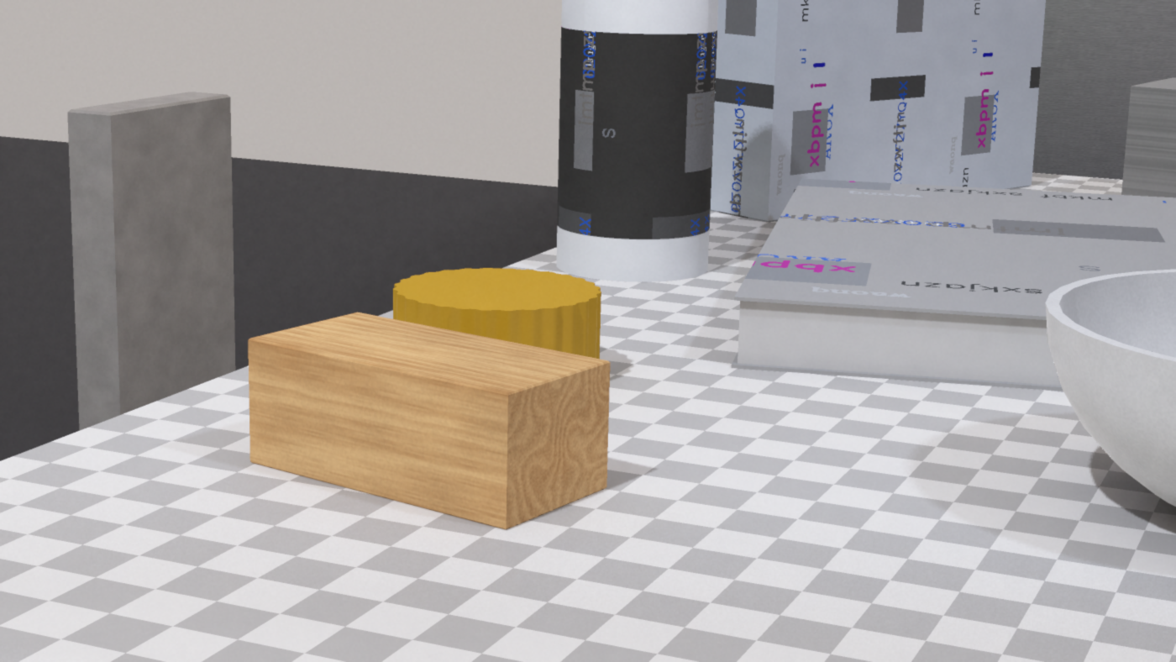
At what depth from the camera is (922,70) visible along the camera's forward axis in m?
0.833

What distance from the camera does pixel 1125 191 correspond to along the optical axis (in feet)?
2.732

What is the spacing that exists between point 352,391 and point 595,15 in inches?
10.22

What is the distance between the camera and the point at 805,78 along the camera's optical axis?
785 millimetres

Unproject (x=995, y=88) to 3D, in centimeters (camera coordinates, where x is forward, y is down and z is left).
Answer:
(87.0, -11.1, -18.6)

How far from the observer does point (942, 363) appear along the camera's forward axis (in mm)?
535

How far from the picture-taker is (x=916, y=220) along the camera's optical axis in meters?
0.675

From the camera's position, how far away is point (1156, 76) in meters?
2.048

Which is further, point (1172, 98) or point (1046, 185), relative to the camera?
point (1046, 185)

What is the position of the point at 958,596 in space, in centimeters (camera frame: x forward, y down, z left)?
(37.1, 5.2, -7.2)

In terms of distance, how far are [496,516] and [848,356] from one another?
0.168 m

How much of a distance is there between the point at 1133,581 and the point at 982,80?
51.3 centimetres

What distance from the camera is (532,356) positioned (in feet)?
1.402

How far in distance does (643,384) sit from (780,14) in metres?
0.289

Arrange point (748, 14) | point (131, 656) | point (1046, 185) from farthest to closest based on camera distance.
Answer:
point (1046, 185) → point (748, 14) → point (131, 656)

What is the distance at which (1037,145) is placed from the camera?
2.113m

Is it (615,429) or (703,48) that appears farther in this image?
(703,48)
